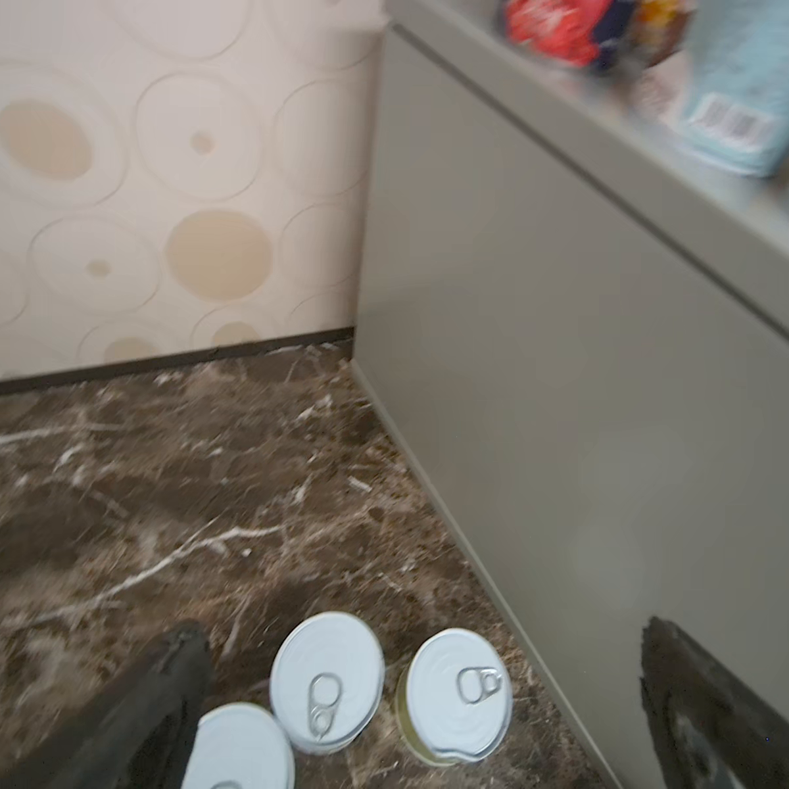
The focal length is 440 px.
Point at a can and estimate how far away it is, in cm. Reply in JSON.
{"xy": [327, 664], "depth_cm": 30.6}
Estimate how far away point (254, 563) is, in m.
0.39
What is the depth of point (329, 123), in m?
0.42
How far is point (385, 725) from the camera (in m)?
0.34
